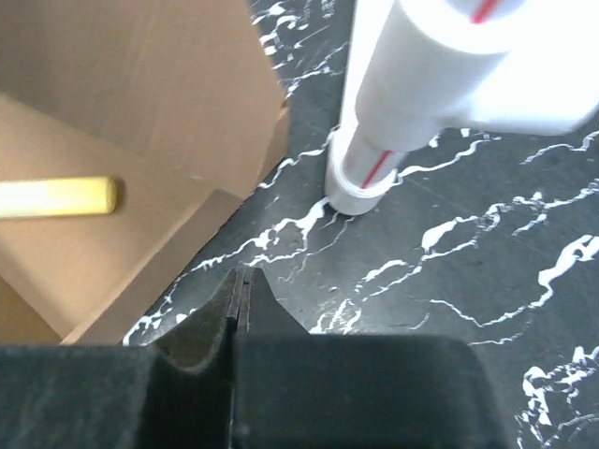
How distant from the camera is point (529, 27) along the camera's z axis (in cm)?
9.3

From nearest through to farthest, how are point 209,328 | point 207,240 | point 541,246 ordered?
point 209,328 → point 207,240 → point 541,246

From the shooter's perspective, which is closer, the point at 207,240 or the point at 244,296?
the point at 244,296

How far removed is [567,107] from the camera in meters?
0.114

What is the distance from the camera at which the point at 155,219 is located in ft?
0.836

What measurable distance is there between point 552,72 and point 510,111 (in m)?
0.013

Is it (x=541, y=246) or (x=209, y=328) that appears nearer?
(x=209, y=328)

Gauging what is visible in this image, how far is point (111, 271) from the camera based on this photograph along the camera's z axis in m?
0.245

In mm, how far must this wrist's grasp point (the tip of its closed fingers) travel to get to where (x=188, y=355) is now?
79

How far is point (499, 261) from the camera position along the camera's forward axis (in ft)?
0.856

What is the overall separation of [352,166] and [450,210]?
0.337 ft

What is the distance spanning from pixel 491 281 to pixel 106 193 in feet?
0.798

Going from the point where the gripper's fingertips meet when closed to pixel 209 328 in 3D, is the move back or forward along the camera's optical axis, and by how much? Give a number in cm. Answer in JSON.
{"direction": "back", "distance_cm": 6.2}

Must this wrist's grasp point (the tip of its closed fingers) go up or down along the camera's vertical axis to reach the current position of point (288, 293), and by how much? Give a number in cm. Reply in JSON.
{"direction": "down", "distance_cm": 2.3}

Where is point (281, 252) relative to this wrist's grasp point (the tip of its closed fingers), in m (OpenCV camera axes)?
(0.009, -0.002, 0.107)

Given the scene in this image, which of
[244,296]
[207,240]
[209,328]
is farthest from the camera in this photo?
[207,240]

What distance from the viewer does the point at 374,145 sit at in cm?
15.3

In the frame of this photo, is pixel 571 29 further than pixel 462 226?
No

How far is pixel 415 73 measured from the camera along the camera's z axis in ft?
0.348

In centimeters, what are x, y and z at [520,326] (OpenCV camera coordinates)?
(13.2, 6.1, 25.2)

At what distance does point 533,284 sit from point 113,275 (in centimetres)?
25.9

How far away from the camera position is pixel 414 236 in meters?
0.262

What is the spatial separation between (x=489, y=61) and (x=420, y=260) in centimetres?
17.6

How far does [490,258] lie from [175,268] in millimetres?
193

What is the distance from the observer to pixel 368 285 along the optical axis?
0.831 feet

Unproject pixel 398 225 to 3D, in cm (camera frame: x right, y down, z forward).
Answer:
(6.2, 0.1, 26.3)

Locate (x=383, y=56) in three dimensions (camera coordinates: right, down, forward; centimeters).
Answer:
(2.3, -4.6, 11.3)
